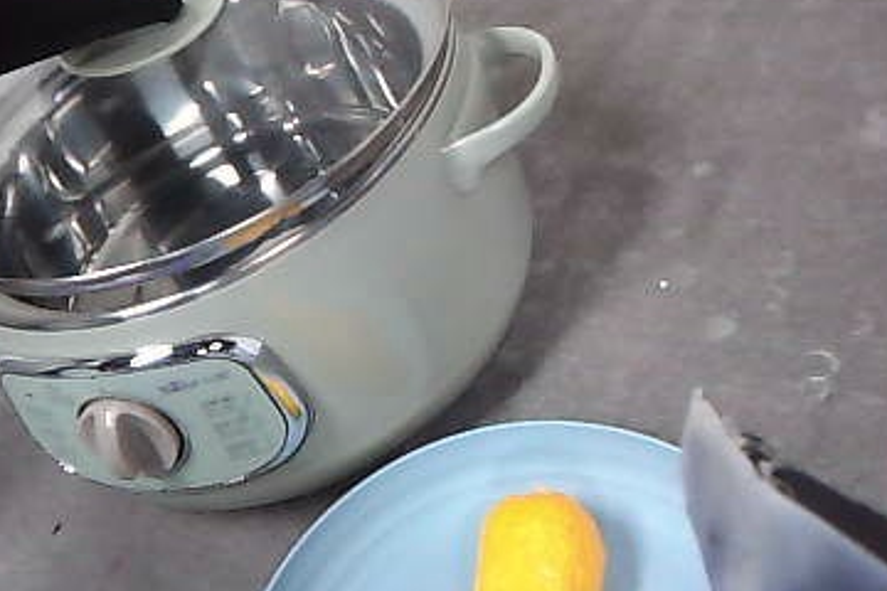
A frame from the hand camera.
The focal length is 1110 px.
The vertical direction in the picture that takes the lid at <181, 116> to the steamer at <291, 291> is down.
the depth move for the steamer at <291, 291> to reach the lid at <181, 116>, relative to the camera, is farther
Best lateral move for the gripper to clear the lid at <181, 116>: right.
